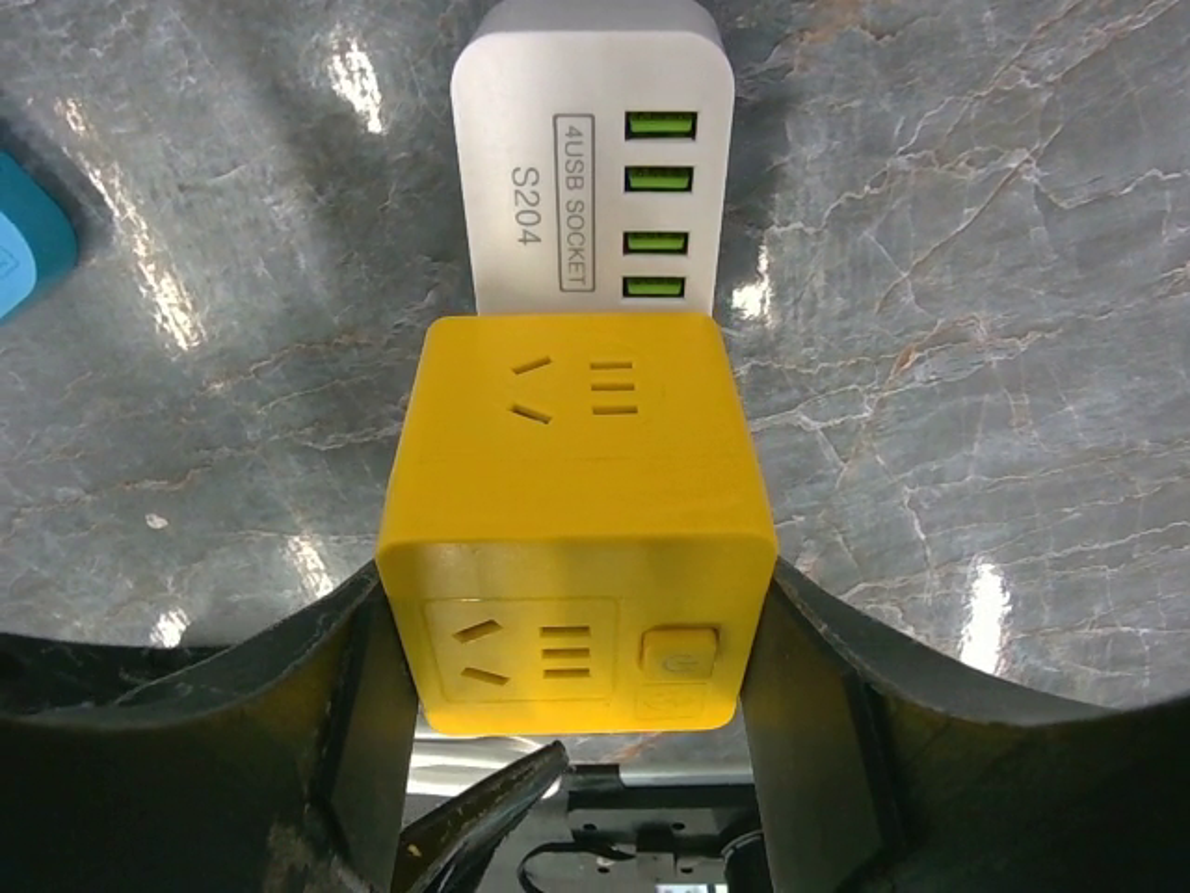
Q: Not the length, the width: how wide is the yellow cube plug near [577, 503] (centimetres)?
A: roughly 5.8 cm
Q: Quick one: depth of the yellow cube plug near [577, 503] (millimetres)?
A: roughly 109 mm
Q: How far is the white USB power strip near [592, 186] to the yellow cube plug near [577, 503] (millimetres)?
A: roughly 62 mm
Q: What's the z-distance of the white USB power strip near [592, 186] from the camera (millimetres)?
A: roughly 135 mm
